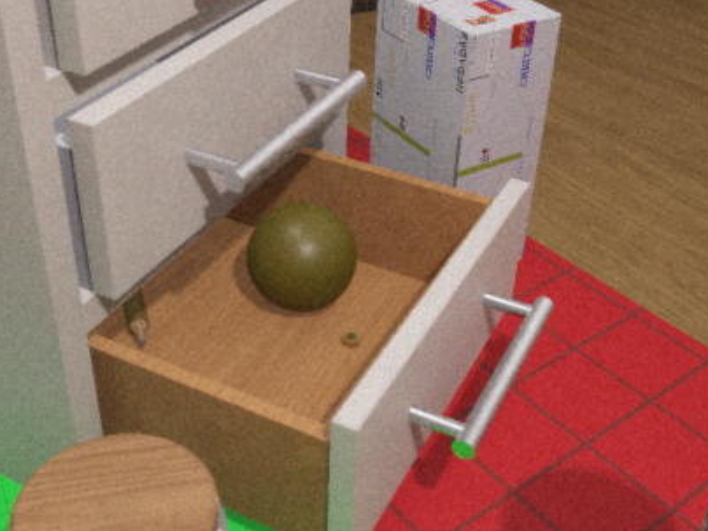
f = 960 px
| estimated depth of the box at column 461, row 81 | 22 inches |
| camera depth of the ball at column 302, row 256 | 21 inches |
| depth reading for the point at column 440, row 169 | 24 inches |
| closest between the point at column 25, row 114 and the point at column 237, row 226 | the point at column 25, row 114 |
| the point at column 127, row 437 depth (from camera) | 15 inches |
| distance from camera to the point at column 637, row 233 | 88 inches |
